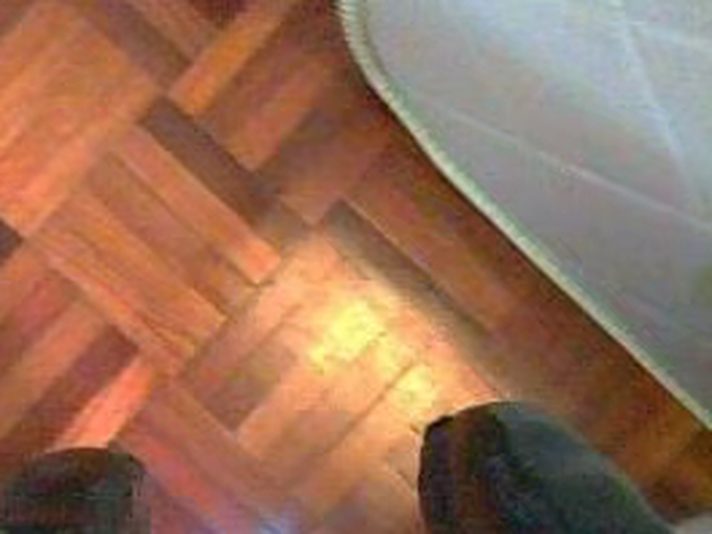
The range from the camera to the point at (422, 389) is 65.0 centimeters.
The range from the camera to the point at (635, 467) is 64.0 centimeters.
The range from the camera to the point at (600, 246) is 55.1 centimeters.
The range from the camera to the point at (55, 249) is 66.3 centimeters.
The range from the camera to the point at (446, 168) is 65.2 centimeters.
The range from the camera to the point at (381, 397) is 65.0 centimeters.
